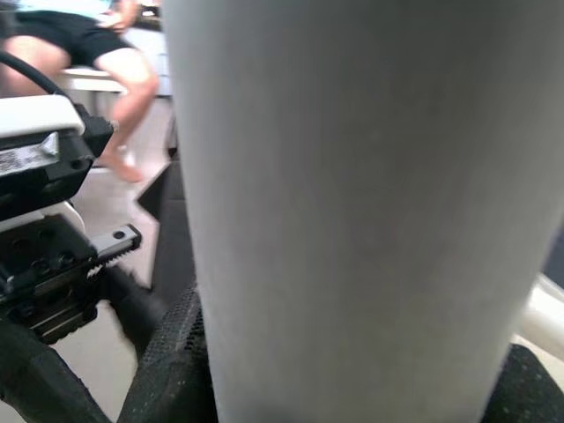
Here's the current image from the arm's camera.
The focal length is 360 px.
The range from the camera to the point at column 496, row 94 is 0.038 m.
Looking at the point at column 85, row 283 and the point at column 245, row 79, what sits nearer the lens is the point at column 245, row 79.
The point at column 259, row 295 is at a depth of 0.051 m.
